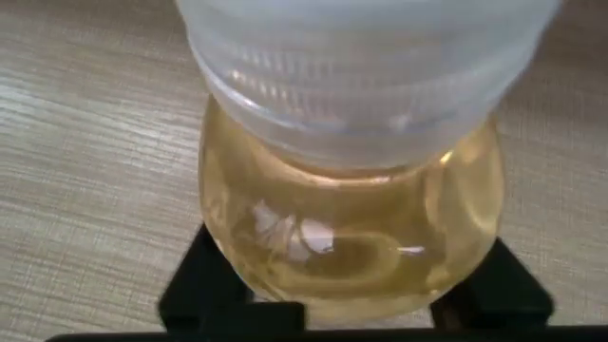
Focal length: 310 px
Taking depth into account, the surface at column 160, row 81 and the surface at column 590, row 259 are twelve inches apart.
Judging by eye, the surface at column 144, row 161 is eight inches from the camera.
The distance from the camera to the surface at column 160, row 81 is nine inches.
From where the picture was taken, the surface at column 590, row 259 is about eight inches away.
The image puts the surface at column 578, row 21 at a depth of ten inches.
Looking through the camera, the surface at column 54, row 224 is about seven inches away.
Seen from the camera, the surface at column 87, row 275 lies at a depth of seven inches.
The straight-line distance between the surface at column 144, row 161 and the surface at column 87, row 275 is three inches.
